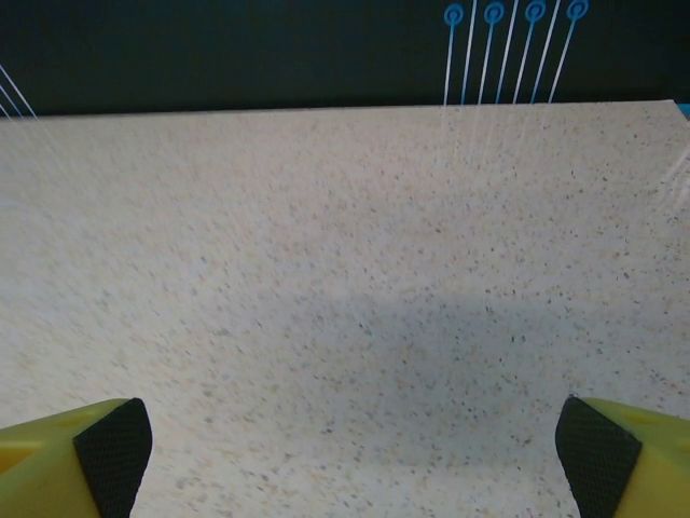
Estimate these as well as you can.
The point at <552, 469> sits 8.8 in from the camera.
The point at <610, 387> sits 9.8 in from the camera.
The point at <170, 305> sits 12.4 in from the camera.
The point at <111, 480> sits 3.2 in from the camera.
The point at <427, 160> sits 15.7 in from the camera.
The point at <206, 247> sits 13.8 in from the camera.
